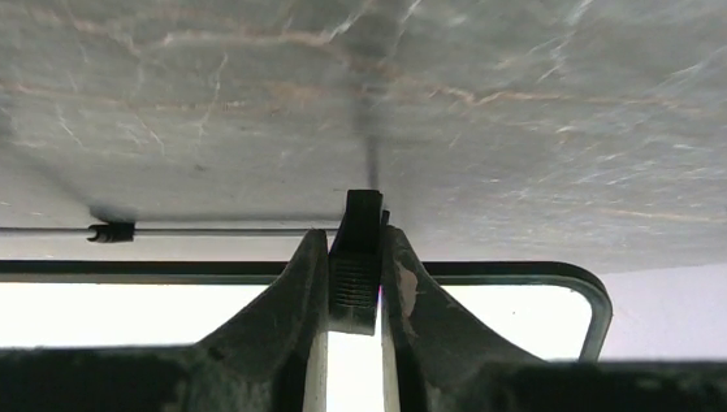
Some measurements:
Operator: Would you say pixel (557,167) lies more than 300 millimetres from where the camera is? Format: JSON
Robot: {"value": false}
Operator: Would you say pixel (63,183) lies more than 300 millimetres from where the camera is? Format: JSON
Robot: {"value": false}
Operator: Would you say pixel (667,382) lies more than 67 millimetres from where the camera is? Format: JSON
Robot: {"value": false}
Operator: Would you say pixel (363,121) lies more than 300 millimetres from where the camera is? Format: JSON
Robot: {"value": false}
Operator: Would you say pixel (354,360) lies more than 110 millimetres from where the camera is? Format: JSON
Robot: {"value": true}
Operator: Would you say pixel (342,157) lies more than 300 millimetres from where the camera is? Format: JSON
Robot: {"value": false}
